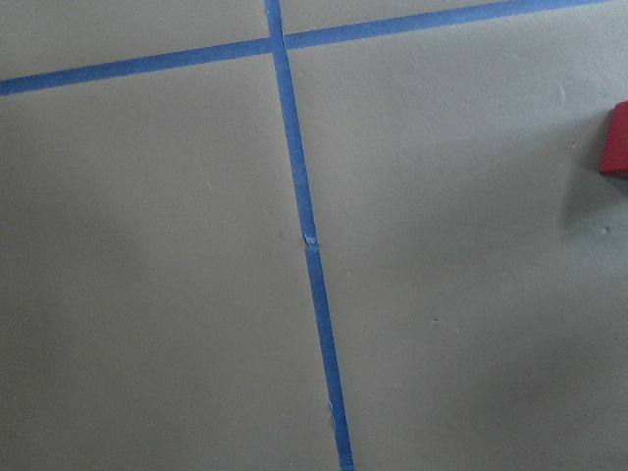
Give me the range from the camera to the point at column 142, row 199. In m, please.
0.309
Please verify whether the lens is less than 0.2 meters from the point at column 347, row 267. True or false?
False
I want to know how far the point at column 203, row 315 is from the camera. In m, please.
0.316
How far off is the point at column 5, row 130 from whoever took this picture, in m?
0.304
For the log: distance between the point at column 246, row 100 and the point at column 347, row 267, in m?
0.132
